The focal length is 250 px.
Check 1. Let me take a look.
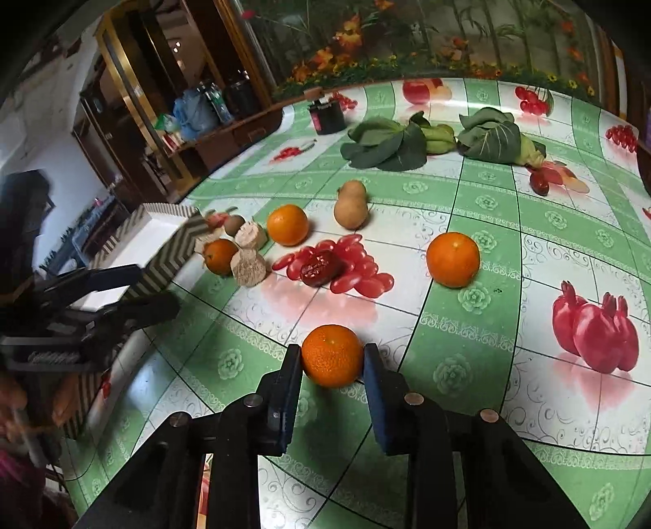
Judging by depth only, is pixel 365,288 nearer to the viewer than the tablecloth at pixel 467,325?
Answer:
Nope.
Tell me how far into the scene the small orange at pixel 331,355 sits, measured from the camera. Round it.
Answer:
The small orange at pixel 331,355 sits about 0.11 meters away.
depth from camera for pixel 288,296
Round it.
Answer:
That's 0.17 meters.
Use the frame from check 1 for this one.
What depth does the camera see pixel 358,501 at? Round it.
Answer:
0.08 meters or so.
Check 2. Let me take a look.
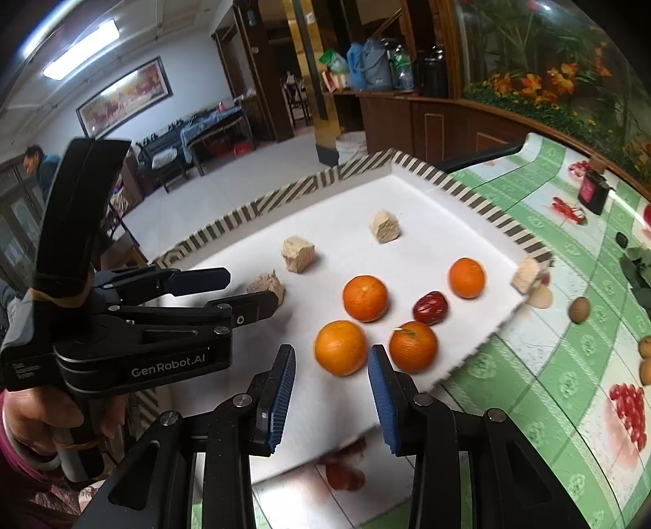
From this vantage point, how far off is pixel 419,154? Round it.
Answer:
1.23 meters from the camera.
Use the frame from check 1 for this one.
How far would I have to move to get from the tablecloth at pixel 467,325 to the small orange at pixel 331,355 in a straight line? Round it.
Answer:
Roughly 0.08 meters.
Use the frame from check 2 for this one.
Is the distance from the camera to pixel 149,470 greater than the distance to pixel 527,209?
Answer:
Nope.
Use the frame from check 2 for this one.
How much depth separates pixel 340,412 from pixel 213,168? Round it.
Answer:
Roughly 2.85 meters.
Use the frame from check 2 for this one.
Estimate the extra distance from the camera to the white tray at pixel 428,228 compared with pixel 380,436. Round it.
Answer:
Around 0.10 meters deeper.
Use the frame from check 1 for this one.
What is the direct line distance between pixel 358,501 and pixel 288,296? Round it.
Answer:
I'd say 0.13 meters.
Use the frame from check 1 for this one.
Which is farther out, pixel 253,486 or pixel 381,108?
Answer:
Pixel 381,108, it's more distant.
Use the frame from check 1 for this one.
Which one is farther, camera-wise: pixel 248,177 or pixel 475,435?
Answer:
Farther: pixel 248,177
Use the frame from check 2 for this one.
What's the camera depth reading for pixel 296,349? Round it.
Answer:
0.17 meters from the camera.
